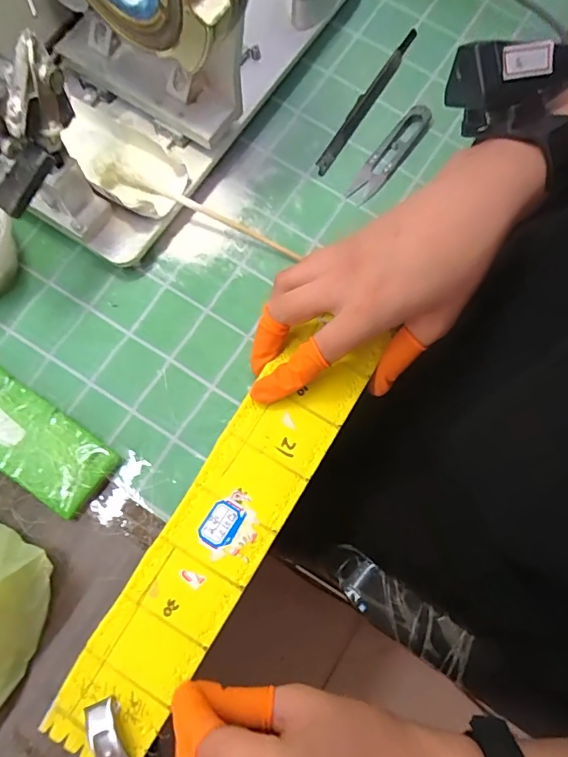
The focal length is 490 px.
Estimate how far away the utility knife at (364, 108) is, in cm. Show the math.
Opposite edges: (416, 29), (317, 171)
True size parallel to the image plane ≈ 14.4 cm
Size in pixels = √((416 - 317)² + (171 - 29)²) = 173 px
Depth = focal length × true size / size in pixels = 490 × 14.4 / 173 = 40.8 cm
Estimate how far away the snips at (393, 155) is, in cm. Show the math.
Opposite edges: (428, 108), (353, 200)
True size parallel to the image plane ≈ 9.7 cm
Size in pixels = √((428 - 353)² + (200 - 108)²) = 119 px
Depth = focal length × true size / size in pixels = 490 × 9.7 / 119 = 39.9 cm
